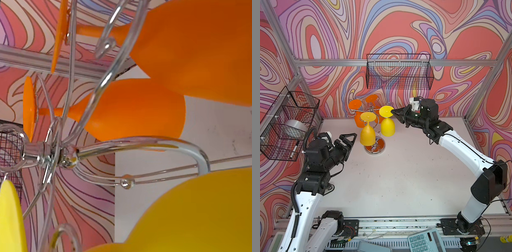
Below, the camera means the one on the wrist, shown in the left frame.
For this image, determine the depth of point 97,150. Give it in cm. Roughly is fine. 22 centimetres
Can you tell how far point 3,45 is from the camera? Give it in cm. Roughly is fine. 65 centimetres
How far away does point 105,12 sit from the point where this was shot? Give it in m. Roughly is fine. 0.58 metres
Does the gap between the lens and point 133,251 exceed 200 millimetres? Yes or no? no
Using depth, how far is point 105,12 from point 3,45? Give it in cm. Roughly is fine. 26 centimetres
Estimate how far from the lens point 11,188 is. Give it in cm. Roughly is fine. 11 centimetres
